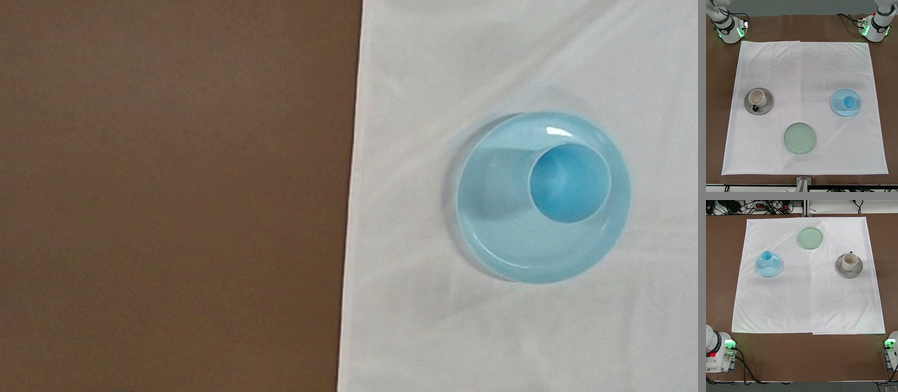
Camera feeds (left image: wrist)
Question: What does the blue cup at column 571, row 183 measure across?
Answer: 8.5 centimeters.

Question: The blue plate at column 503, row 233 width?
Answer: 18.9 centimeters.

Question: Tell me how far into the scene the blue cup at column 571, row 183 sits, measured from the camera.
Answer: 58.9 centimeters.

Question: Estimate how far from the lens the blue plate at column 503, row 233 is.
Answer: 60.6 centimeters.

